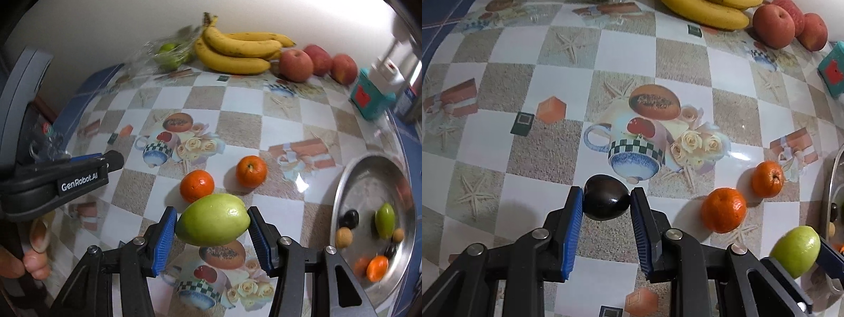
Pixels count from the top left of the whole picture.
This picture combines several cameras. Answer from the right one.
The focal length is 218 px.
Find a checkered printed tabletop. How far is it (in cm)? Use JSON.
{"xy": [625, 52], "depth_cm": 23.6}
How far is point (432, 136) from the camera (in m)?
0.204
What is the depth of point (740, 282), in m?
0.048
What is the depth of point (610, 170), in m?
0.193
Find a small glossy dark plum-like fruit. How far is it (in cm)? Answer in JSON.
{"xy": [605, 201], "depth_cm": 11.6}
